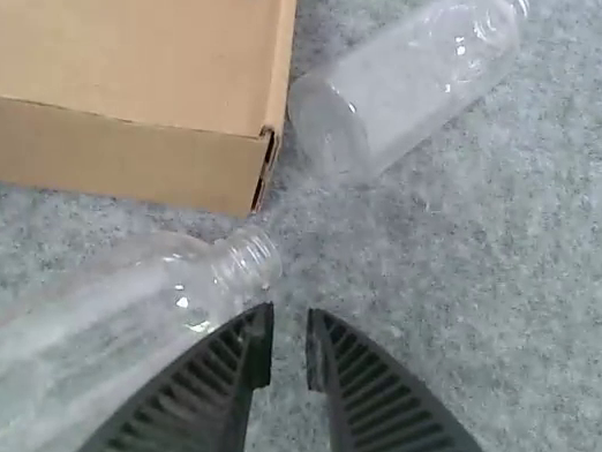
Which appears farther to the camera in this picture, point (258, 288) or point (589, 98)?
point (589, 98)

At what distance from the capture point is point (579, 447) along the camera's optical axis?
6.80 inches

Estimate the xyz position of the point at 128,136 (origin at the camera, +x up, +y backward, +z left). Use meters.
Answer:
(0.025, -0.148, 0.048)

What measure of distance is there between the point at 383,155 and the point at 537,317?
8.4 centimetres

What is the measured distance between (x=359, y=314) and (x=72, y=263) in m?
0.093

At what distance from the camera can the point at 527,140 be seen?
21.6cm

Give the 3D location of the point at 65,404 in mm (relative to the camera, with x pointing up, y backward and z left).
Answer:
(-47, -141, 62)

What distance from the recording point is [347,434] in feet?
0.295

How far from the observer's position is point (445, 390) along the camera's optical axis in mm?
171

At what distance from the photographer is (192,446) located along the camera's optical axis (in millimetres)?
85

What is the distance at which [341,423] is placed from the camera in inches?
3.65

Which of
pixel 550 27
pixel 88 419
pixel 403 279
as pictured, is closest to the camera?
pixel 88 419

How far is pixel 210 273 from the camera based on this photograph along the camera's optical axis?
0.172 meters

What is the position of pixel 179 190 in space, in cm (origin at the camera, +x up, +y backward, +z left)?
(1.1, -17.3, 4.0)

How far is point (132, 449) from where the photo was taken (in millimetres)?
84

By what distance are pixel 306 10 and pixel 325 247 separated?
0.108 m

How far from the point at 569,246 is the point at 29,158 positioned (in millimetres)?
193

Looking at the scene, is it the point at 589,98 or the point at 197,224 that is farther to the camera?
the point at 589,98

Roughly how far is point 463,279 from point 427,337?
2.7cm

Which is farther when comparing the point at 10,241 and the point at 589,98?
the point at 589,98

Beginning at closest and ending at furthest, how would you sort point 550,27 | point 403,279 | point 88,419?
point 88,419
point 403,279
point 550,27

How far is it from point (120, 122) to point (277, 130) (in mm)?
42

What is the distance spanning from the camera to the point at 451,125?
212 mm
